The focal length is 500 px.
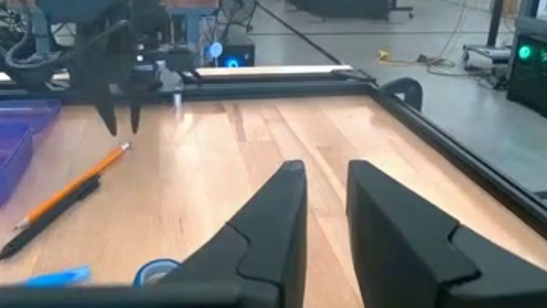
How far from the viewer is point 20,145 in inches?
20.00

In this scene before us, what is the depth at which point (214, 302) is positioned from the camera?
0.124 feet

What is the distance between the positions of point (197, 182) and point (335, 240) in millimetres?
167

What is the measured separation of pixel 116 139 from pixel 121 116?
8.1 centimetres

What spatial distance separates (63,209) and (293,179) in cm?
41.8

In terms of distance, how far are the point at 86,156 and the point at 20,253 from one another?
18.5 centimetres

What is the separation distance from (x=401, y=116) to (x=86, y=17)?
1.506 ft

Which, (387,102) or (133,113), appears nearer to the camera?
(133,113)

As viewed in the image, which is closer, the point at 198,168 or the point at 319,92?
the point at 198,168

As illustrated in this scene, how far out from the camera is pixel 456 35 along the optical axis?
452.2 cm

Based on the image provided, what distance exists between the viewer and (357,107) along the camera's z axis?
76.1 cm

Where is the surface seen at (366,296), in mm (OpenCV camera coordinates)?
(17, 26, 92)

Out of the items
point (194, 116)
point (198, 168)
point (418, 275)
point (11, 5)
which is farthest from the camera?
point (11, 5)

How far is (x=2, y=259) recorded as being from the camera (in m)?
0.40

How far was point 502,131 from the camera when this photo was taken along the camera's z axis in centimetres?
288.1

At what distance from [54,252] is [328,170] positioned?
0.29 metres

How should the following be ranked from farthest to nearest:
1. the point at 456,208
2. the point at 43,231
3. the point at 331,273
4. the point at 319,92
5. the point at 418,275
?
1. the point at 319,92
2. the point at 456,208
3. the point at 43,231
4. the point at 331,273
5. the point at 418,275

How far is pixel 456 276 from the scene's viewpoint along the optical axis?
6.2cm

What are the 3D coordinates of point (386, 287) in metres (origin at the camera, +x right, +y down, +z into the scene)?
(0.018, 0.021, 0.080)

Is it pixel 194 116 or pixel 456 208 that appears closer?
pixel 456 208

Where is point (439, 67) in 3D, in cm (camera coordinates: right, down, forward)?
(135.5, -70.4, 396.5)

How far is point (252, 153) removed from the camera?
59.5 centimetres

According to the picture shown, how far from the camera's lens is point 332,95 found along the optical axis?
80.7cm
